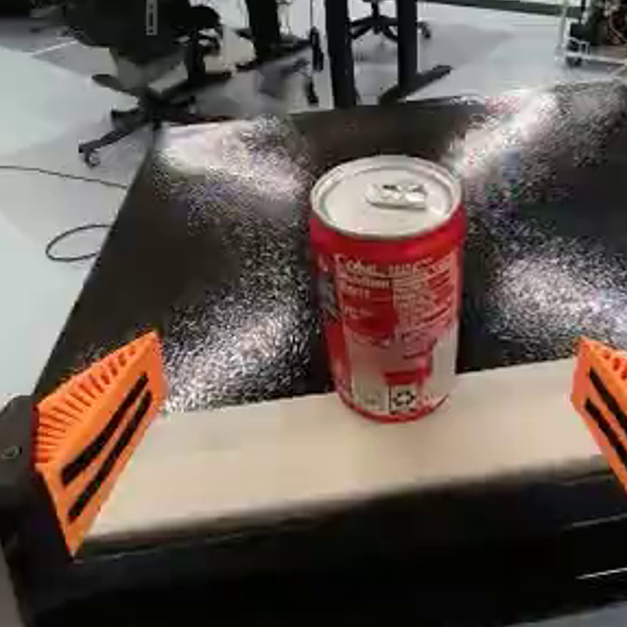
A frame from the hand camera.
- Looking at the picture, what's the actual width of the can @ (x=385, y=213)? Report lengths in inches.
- 2.0 inches.
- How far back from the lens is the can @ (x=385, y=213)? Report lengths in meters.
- 0.180 meters.
